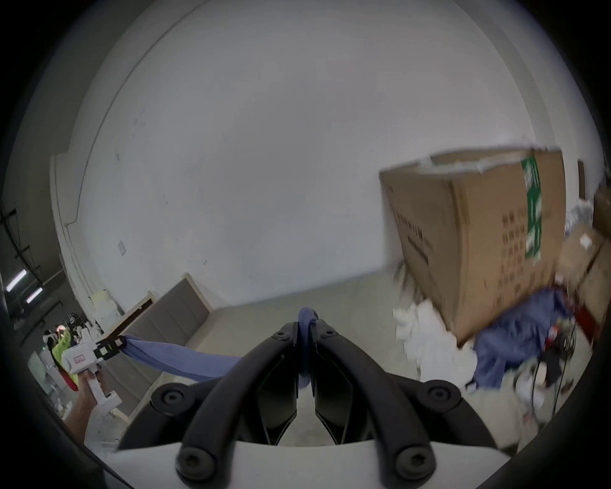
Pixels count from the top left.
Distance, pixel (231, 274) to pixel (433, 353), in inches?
Roughly 47.4 in in a straight line.
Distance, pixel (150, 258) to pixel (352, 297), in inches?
Roughly 72.1 in in a straight line.
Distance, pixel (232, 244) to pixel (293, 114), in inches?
Roughly 32.8 in in a straight line.
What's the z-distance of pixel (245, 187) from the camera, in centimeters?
93.2 cm.
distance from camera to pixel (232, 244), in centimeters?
108.7 cm from the camera.
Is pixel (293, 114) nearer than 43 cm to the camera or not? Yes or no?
No
